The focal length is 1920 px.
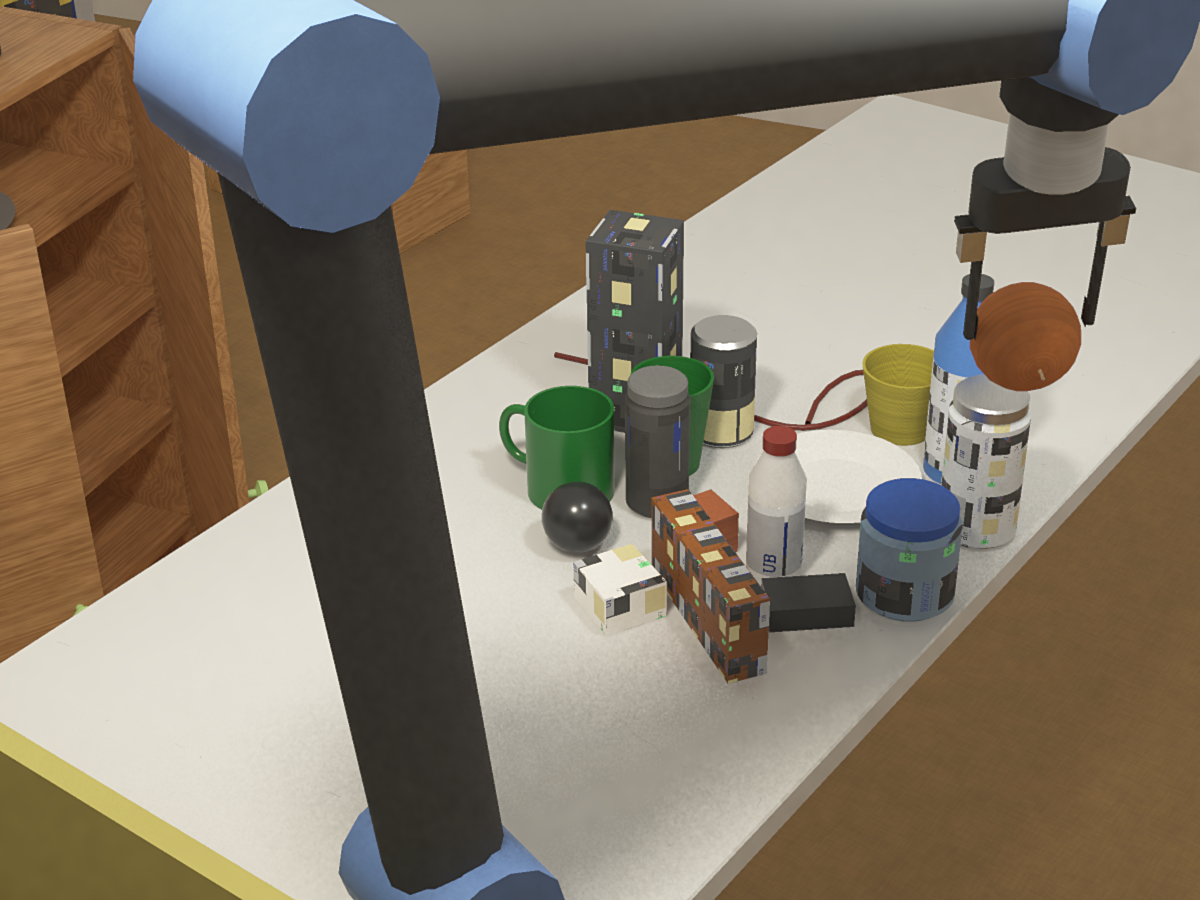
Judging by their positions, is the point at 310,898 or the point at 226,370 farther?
the point at 226,370

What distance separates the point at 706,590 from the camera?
1.642 meters

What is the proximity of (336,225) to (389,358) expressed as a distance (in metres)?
0.103

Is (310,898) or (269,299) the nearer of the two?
(269,299)

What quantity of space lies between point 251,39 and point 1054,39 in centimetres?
53.9

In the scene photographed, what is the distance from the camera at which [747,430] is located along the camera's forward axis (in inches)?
76.58

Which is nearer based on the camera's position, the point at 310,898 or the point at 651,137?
the point at 310,898

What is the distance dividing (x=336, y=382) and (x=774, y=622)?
2.479ft

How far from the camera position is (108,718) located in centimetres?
161.4

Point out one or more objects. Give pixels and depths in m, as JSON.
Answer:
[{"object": "box", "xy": [619, 589], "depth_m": 1.687}, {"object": "jar", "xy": [656, 436], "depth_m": 1.788}]

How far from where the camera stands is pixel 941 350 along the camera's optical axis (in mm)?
1820

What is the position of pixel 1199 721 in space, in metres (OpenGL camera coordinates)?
(0.841, -0.381, -2.699)

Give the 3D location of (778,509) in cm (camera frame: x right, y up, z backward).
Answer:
(15.8, -5.3, -170.1)

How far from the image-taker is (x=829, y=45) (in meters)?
1.097

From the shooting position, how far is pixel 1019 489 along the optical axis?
177.4 cm

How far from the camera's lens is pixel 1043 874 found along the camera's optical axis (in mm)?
2458

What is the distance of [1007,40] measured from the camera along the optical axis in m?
1.174

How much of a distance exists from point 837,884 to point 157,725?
1125mm
